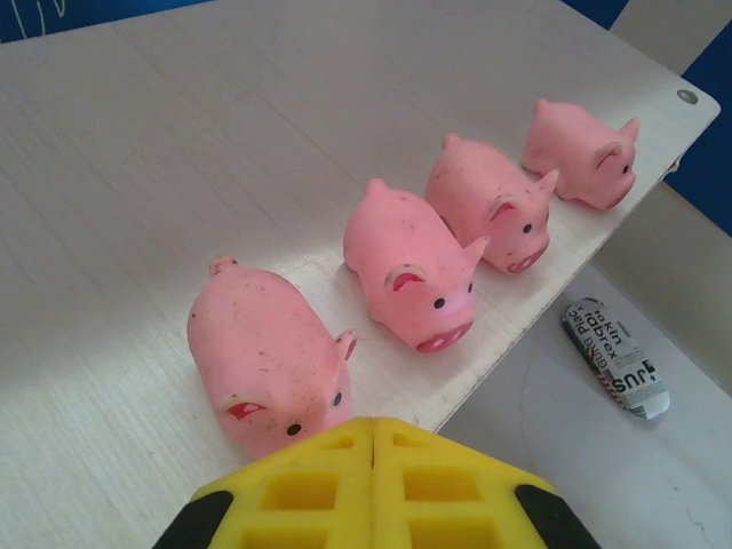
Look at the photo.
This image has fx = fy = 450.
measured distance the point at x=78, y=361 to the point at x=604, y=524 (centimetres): 53.6
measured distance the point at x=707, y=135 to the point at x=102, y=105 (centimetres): 66.9
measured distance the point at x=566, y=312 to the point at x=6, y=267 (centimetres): 59.5
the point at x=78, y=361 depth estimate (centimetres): 10.8
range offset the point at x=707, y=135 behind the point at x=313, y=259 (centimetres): 41.9
